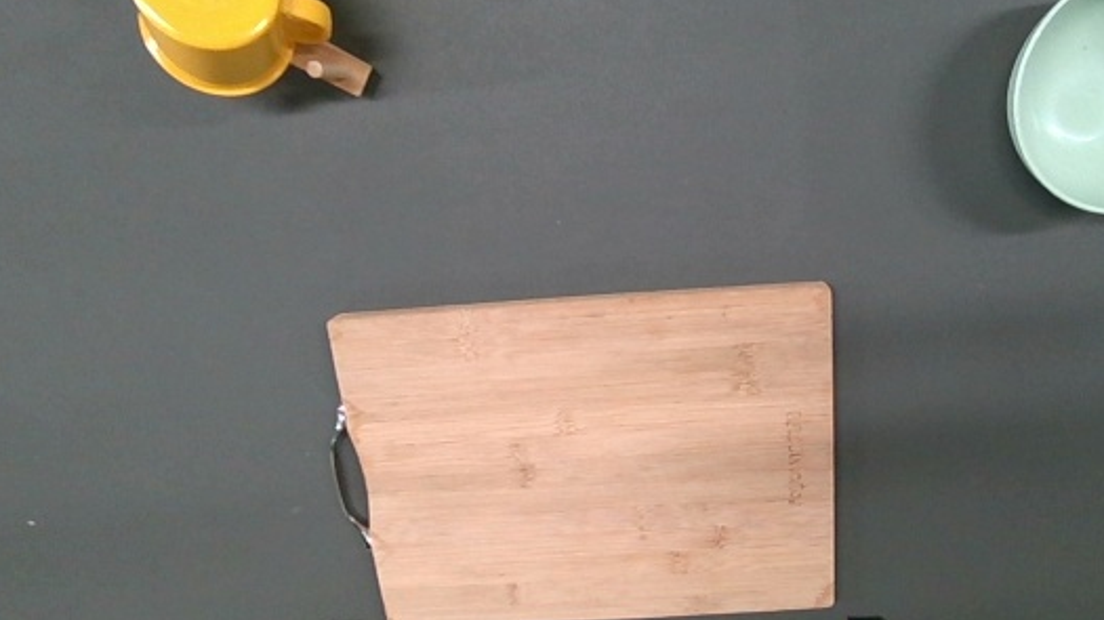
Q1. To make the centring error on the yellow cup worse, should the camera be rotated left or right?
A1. right

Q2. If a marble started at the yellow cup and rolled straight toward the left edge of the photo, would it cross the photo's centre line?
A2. no

